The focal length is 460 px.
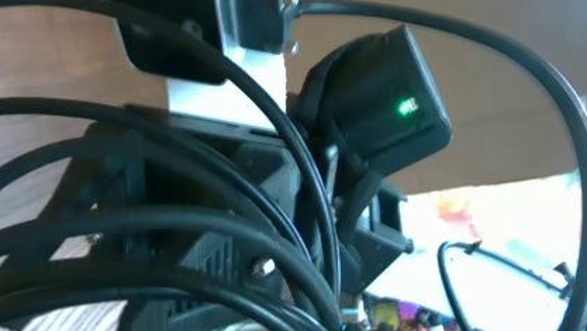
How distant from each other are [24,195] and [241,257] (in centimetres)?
31.0

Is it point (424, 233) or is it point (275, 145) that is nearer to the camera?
point (275, 145)

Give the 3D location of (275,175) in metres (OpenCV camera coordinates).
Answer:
(-0.006, 0.003, 0.156)

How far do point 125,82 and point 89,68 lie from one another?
6.2cm

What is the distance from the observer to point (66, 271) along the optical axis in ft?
0.271

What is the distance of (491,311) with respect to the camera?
323 mm

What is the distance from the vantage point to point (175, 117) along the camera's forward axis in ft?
0.625

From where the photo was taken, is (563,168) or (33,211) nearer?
(33,211)

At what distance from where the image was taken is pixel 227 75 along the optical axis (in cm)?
15.0

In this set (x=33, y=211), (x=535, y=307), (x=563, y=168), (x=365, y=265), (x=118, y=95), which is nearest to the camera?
(x=365, y=265)

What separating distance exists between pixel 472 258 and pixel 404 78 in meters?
0.158

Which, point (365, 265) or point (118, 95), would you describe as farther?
point (118, 95)

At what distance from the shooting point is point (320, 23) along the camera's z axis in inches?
33.74

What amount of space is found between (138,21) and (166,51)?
1.4 cm

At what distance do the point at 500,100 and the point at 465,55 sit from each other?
4.34 inches

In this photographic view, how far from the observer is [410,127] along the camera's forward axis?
23.3 centimetres

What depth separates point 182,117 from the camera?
19.1cm

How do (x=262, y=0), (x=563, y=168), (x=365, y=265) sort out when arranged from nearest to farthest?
1. (x=262, y=0)
2. (x=365, y=265)
3. (x=563, y=168)

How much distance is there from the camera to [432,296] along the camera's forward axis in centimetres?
31.3

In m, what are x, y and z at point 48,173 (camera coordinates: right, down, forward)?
(-0.210, 0.008, 0.407)

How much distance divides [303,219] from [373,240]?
107 mm

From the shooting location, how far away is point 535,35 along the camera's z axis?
801 millimetres

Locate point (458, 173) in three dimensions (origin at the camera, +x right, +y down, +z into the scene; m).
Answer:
(0.334, 0.017, 0.903)
